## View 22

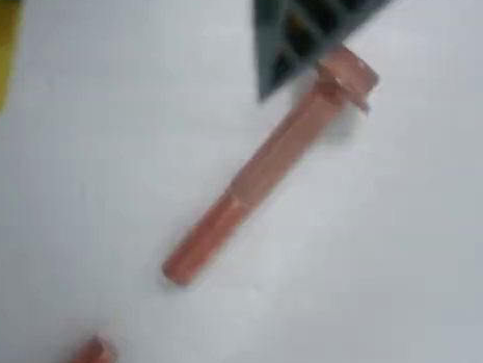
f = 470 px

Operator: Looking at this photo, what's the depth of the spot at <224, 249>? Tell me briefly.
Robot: Close to 26.1 cm.
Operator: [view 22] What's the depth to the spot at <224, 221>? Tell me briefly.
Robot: 25.5 cm from the camera.
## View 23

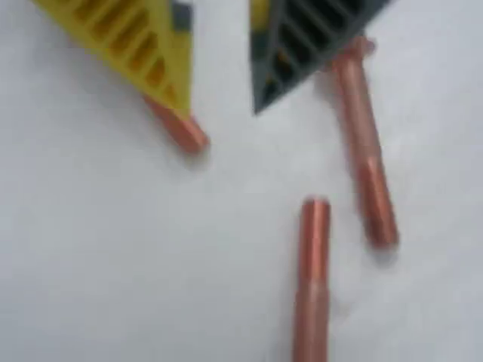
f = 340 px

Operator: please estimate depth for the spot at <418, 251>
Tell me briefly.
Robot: 21.8 cm or so.
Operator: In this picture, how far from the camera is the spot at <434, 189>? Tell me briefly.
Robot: 20.8 cm from the camera.
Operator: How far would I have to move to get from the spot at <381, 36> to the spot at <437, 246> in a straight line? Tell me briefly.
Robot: Just about 13.2 cm.
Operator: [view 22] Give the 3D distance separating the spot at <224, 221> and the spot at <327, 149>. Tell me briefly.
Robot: approx 7.0 cm
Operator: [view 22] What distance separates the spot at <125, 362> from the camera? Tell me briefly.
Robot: Close to 25.4 cm.
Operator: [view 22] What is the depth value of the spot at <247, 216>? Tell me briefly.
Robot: 26.0 cm from the camera.
